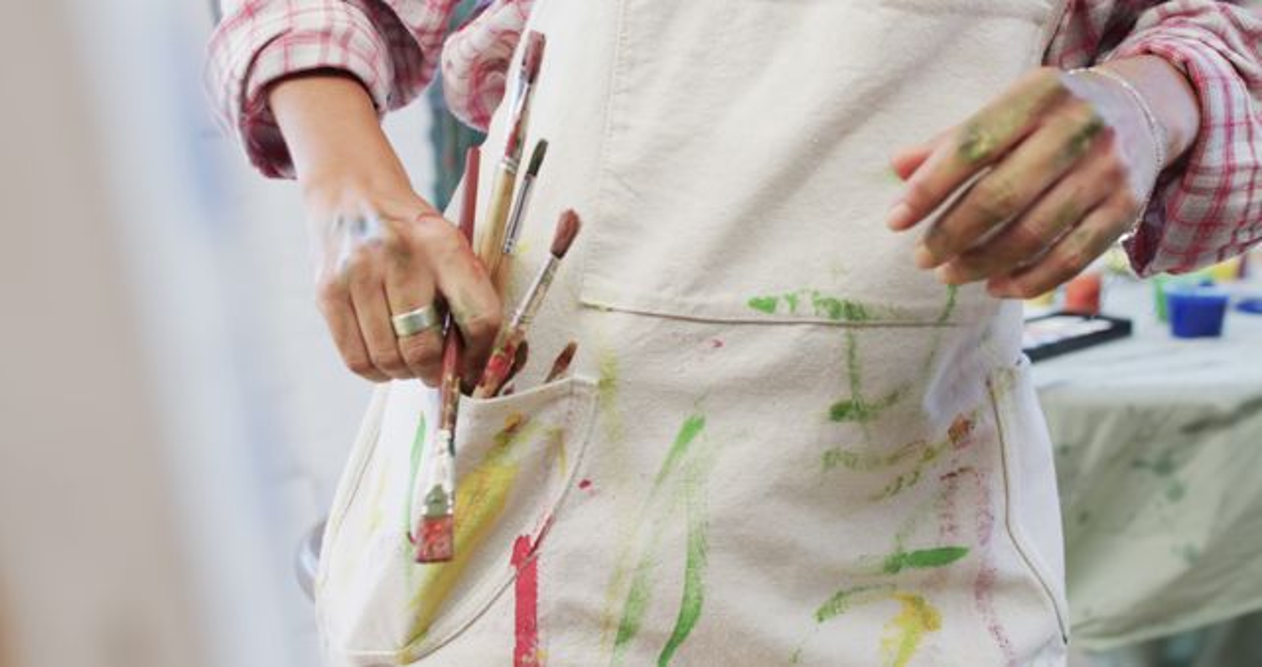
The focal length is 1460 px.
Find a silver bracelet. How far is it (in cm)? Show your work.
Position in the image: (1152, 133)
Edge pixels: (1115, 72), (1138, 229)
Apparent span = sqrt((1138 - 1115)^2 + (229 - 72)^2) = 159 px
Actual span: about 7.7 cm
Distance = focal length * actual span / apparent span = 1460 * 7.7 / 159 = 70.7 cm
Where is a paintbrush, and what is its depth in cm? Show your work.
Position in the image: (448, 401)
Edge pixels: (432, 559), (472, 148)
Apparent span = sqrt((472 - 432)^2 + (559 - 148)^2) = 413 px
Actual span: about 18.7 cm
Distance = focal length * actual span / apparent span = 1460 * 18.7 / 413 = 66.1 cm
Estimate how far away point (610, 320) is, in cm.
70.5
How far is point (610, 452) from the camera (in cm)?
71.6
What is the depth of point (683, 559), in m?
0.720
